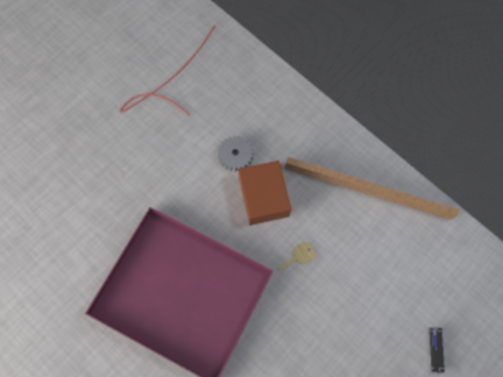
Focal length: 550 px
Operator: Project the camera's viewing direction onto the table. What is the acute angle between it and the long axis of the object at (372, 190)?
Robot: 73°
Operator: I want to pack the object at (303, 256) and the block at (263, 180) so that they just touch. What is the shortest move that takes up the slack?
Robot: 3.6 centimeters
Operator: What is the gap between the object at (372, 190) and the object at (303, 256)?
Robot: 8.5 centimeters
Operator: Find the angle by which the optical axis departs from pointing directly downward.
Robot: 17°
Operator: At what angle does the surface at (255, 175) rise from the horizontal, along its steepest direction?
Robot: 0°
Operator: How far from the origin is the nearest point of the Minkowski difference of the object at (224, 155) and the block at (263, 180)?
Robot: 0.8 centimeters
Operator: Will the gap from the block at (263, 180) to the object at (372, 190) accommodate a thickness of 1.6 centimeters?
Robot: nope
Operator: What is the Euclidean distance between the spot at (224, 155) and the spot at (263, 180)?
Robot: 7.1 centimeters
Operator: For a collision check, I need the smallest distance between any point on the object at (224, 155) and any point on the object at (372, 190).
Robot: 4.3 centimeters
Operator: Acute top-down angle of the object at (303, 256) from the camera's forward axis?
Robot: 58°
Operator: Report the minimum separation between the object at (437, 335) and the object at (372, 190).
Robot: 13.7 centimeters
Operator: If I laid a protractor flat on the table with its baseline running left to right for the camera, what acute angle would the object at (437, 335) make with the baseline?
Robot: 87°
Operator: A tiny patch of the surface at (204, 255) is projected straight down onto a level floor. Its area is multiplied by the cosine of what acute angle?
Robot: 0°
